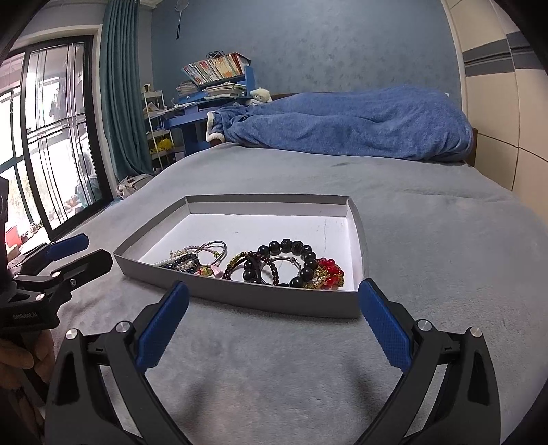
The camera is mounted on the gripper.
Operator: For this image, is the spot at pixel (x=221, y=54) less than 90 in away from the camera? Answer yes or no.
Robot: Yes
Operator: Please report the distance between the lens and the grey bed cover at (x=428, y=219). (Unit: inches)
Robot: Roughly 11.5 in
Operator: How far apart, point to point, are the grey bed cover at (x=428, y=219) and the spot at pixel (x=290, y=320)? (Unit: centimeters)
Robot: Roughly 29.8 cm
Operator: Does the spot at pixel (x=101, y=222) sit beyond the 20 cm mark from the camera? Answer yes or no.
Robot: Yes
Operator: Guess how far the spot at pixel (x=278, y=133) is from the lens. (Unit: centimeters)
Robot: Roughly 98.3 cm
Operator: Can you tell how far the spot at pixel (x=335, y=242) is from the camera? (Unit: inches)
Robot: Roughly 10.3 in
